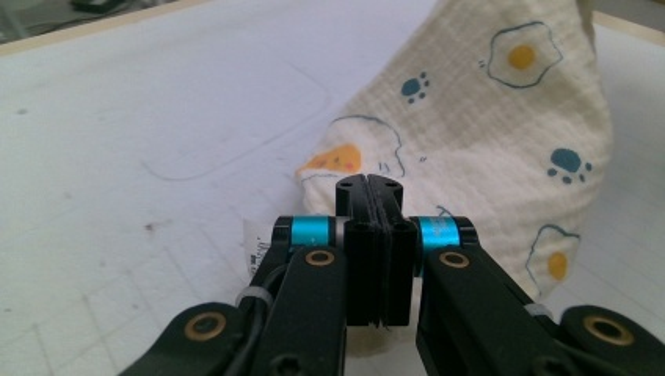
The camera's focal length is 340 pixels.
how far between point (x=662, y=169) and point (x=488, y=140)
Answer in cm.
17.1

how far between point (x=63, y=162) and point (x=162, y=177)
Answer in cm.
6.5

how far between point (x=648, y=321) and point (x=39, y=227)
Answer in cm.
31.1

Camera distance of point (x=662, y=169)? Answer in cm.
23.5

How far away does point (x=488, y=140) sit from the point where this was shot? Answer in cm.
16.2

